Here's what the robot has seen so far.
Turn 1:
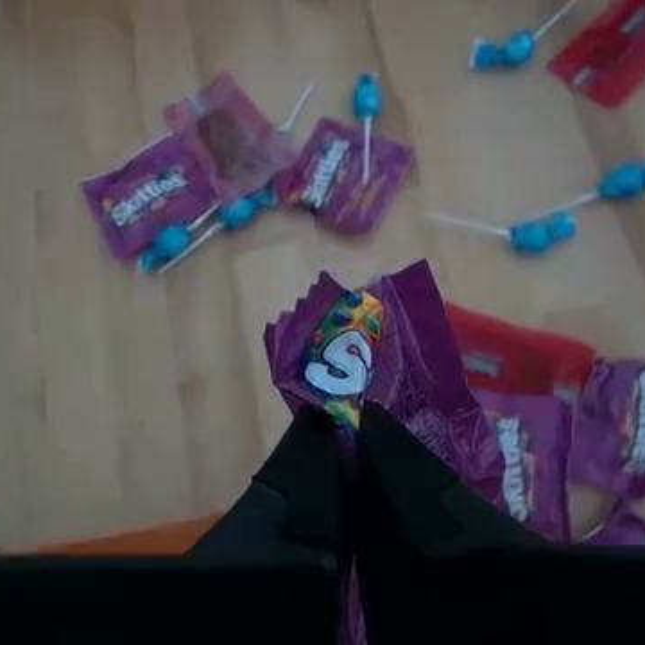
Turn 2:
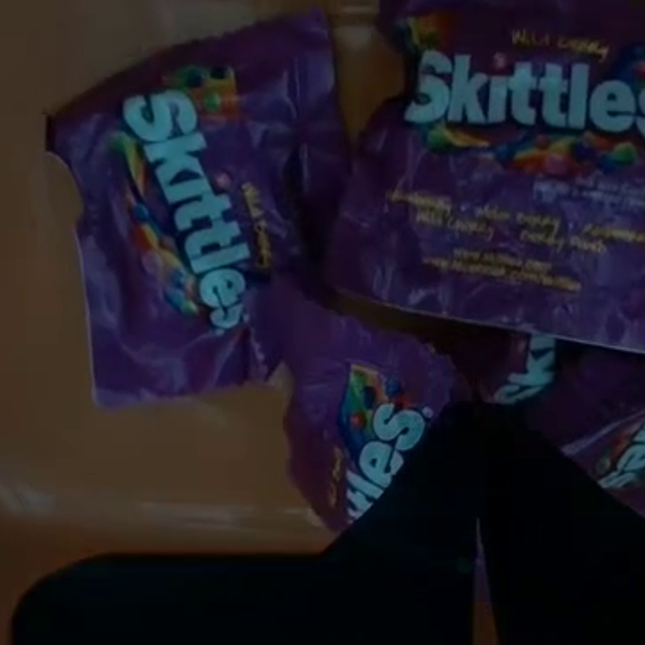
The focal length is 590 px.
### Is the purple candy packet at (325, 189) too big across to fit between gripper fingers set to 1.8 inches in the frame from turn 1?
yes

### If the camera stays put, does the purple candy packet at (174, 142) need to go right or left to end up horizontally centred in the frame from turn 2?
right

